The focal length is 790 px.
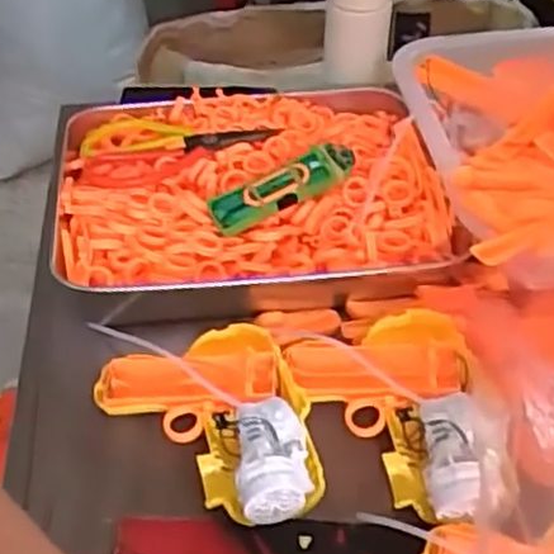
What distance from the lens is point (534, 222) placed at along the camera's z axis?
51.6cm

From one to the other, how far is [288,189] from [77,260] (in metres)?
0.17

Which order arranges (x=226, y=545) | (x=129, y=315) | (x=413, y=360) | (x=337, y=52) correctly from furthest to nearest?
1. (x=337, y=52)
2. (x=129, y=315)
3. (x=413, y=360)
4. (x=226, y=545)

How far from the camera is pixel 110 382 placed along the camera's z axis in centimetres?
51.8

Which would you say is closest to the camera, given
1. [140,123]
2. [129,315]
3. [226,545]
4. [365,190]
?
[226,545]

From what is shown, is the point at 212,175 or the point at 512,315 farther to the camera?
the point at 212,175

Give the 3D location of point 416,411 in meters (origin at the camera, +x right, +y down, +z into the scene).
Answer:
(0.083, 0.080, 0.487)

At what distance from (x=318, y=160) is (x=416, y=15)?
1.939 feet

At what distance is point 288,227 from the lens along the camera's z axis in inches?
24.54

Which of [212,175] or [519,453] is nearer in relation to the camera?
[519,453]

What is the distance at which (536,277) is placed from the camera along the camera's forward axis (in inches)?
19.14

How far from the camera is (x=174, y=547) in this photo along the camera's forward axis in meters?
0.45

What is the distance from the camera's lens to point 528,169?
54.6cm

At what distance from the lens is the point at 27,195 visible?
1.96 meters

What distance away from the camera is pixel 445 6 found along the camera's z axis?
1.10m

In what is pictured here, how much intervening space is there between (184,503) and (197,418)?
0.05m

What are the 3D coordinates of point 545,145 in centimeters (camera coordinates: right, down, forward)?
(19.0, -9.4, 57.1)

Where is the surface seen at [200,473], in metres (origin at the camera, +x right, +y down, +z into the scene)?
(-0.045, 0.114, 0.468)

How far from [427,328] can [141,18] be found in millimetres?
1693

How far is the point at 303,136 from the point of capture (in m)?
0.67

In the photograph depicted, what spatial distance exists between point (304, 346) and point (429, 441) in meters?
0.11

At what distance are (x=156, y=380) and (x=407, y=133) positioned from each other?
294 millimetres

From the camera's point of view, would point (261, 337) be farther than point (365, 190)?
No
